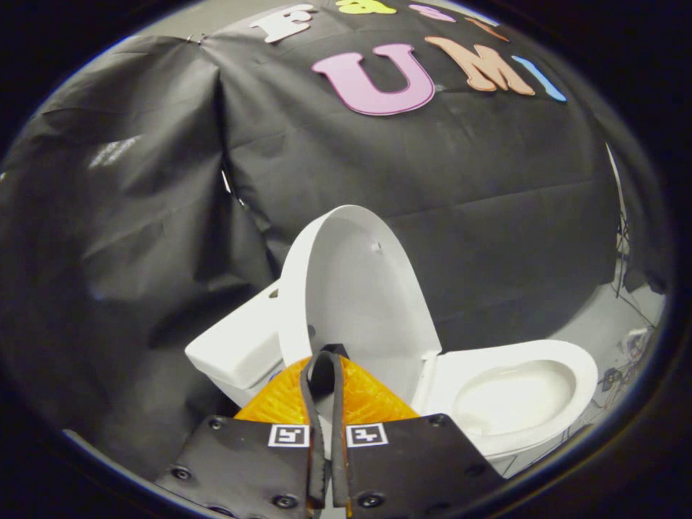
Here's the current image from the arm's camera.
> Does the point at (x=408, y=424) lie farther from the camera than the point at (x=380, y=95)?
No.
> Range to the point at (x=508, y=321)? Measure in cm.
~63.5cm.
> What is the distance between the point at (x=349, y=114) and the point at (x=408, y=424), measured point to point? Measure in cm.
~67.1cm.
> What distance is the point at (x=289, y=206) from the camera at? Measure in cm.
~61.7cm.
> Find the distance between the point at (x=244, y=227) and the point at (x=508, y=321). Measure in cm.
~88.2cm.
> is the camera less than 41cm away from the point at (x=244, y=227)
No.
